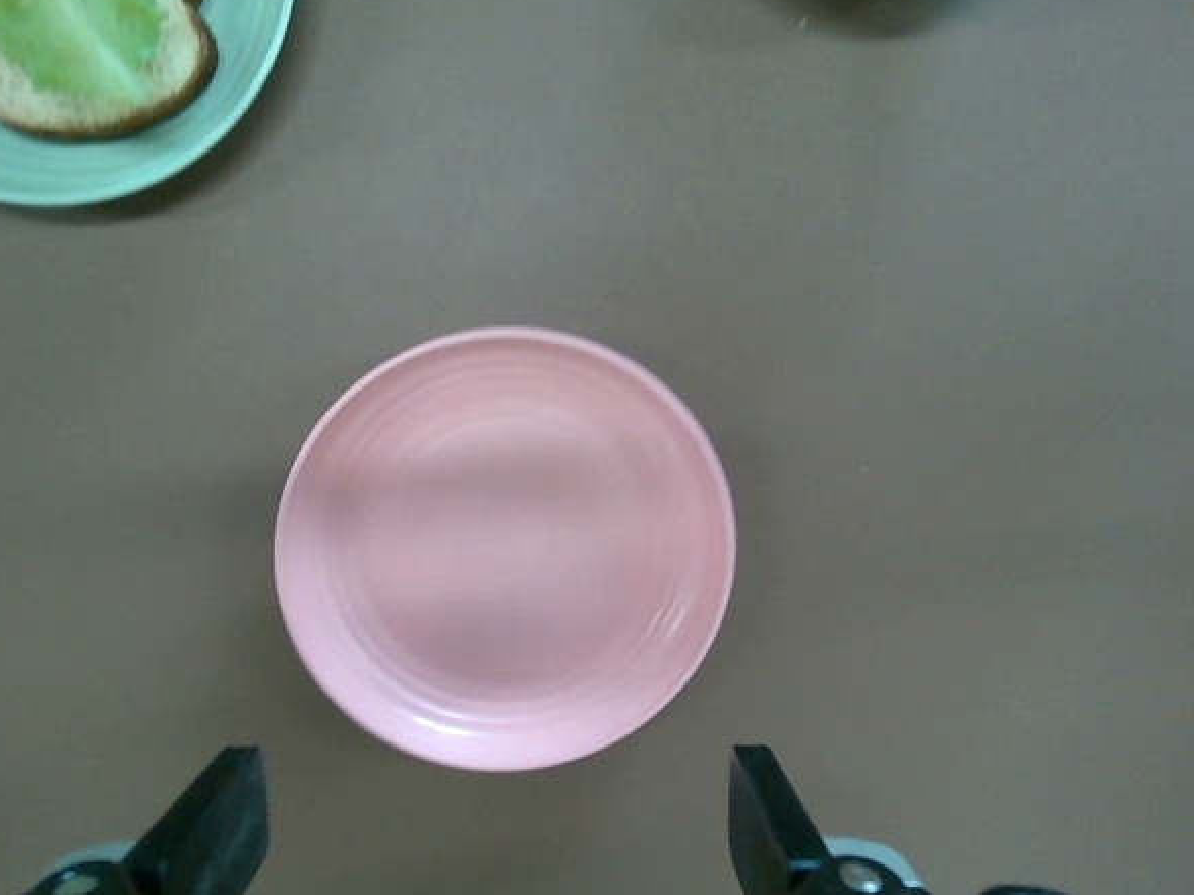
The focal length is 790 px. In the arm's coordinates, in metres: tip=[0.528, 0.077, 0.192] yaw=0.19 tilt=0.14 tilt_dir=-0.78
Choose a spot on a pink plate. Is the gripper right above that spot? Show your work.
Pink plate: at (505, 548)
Spot straight below the gripper: (490, 514)
Gap right in the picture ≈ 0.006 m
Gap up in the picture ≈ -0.016 m
Picture right, in the arm's axes = (cos(yaw), sin(yaw)) = (cos(0.19), sin(0.19)) = (0.982, 0.189)
Picture up, in the arm's axes = (-sin(yaw), cos(yaw)) = (-0.189, 0.982)
Move = gap right · picture right + gap up · picture up = 0.006 · (0.982, 0.189) + (-0.016) · (-0.189, 0.982) = (0.009, -0.015) m
Goal = tip + move = (0.528, 0.077) + (0.009, -0.015) = (0.537, 0.062) m
Distance to move = √(0.009² + (-0.015)²) = 0.017 m
Lined up (within 0.02 m)? 0.017 < 0.02, so yes
